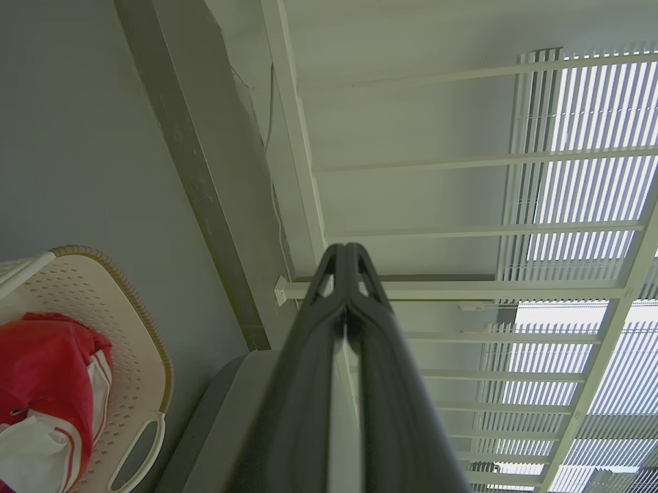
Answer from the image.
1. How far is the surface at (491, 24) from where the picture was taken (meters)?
0.715
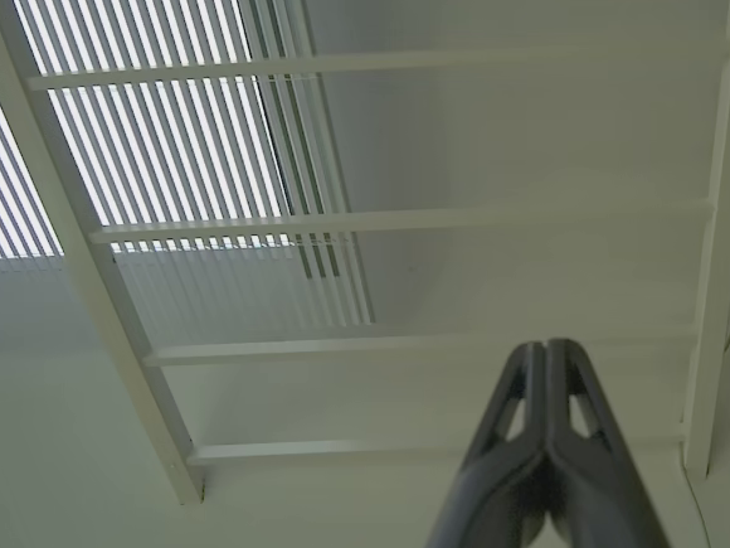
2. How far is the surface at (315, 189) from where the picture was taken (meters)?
0.890
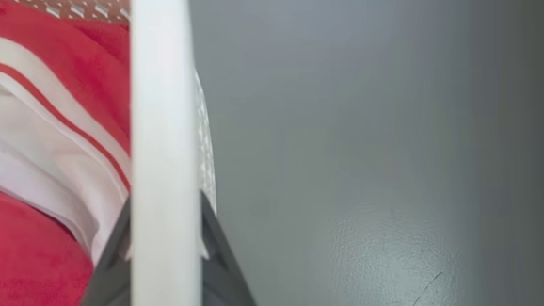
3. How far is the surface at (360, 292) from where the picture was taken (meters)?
0.387
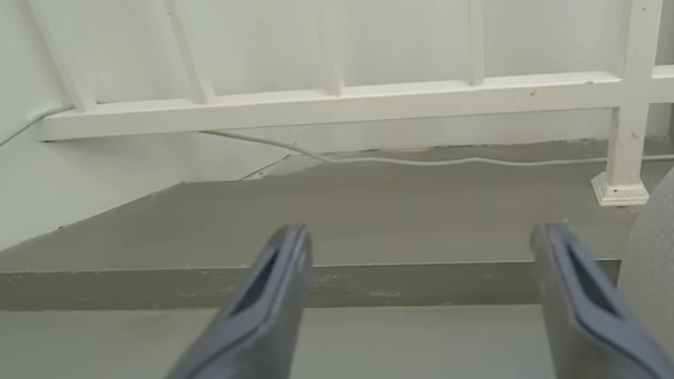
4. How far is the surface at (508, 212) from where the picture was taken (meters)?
0.804
